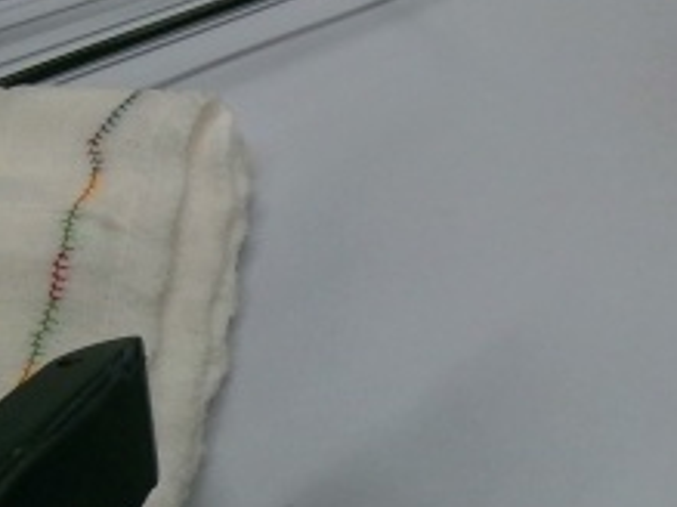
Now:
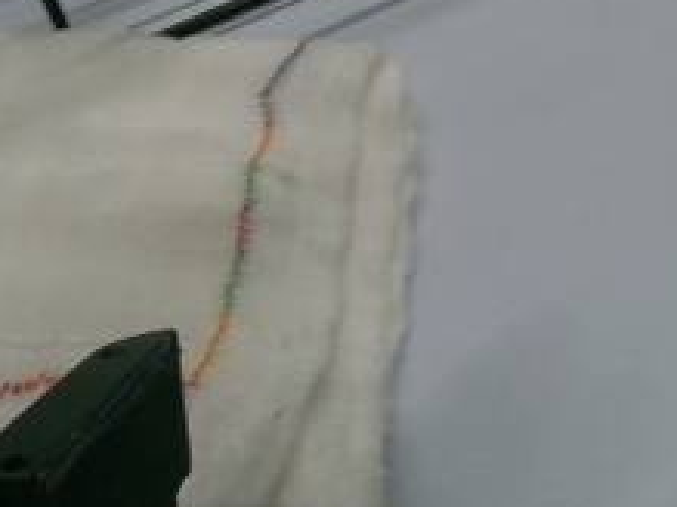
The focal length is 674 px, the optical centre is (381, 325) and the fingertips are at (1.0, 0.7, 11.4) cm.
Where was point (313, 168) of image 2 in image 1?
[136, 214]
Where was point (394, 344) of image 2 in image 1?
[211, 388]
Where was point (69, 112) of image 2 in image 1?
out of view
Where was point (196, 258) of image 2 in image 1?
[4, 306]
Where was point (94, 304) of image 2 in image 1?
out of view
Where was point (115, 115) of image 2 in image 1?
out of view
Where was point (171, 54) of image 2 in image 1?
out of view
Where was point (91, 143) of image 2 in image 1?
out of view
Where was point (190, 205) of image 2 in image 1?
[2, 253]
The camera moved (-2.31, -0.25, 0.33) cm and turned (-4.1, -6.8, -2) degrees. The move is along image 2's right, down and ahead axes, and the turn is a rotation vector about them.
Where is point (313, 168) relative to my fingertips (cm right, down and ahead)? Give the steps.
Match in image 1: (136, 214)
Lens distortion: small
With the camera's turn undone = (136, 214) rotated by (4.1, 6.8, 2) degrees = (225, 162)
Disparity in x = 225 - 313 = -88 px
Pixels from centre = 225 - 381 = -156 px
Depth = (focal length * move right - pixels from centre * move ahead) / disparity = (674 * (-2.31) - (-156) * 0.33) / (-88) = (-1556.94 - (-51.48)) / (-88) = -1505.46 / (-88) = 17.1 cm
Right of the camera = (x - centre x) * depth / focal length = (313 - 381) * 17.1 / 674 = -1.7 cm
Down from the camera = (y - centre y) * depth / focal length = (168 - 325) * 17.1 / 674 = -4.0 cm
From the fingertips = (right, down, depth) - fingertips = (-1.7, -4.0, 17.1) - (1.0, 0.7, 11.4) = (-2.7, -4.7, 5.7) cm
Is that point where the fingertips would close? no
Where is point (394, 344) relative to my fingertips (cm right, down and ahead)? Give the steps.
Match in image 1: (211, 388)
Lens distortion: small
With the camera's turn undone = (211, 388) rotated by (4.1, 6.8, 2) degrees = (293, 334)
Disparity in x = 293 - 394 = -101 px
Pixels from centre = 293 - 381 = -88 px
Depth = (focal length * move right - pixels from centre * move ahead) / disparity = (674 * (-2.31) - (-88) * 0.33) / (-101) = (-1556.94 - (-29.04)) / (-101) = -1527.9 / (-101) = 15.1 cm
Right of the camera = (x - centre x) * depth / focal length = (394 - 381) * 15.1 / 674 = 0.3 cm
Down from the camera = (y - centre y) * depth / focal length = (344 - 325) * 15.1 / 674 = 0.4 cm
From the fingertips = (right, down, depth) - fingertips = (0.3, 0.4, 15.1) - (1.0, 0.7, 11.4) = (-0.7, -0.3, 3.7) cm
Is that point where the fingertips would close? no
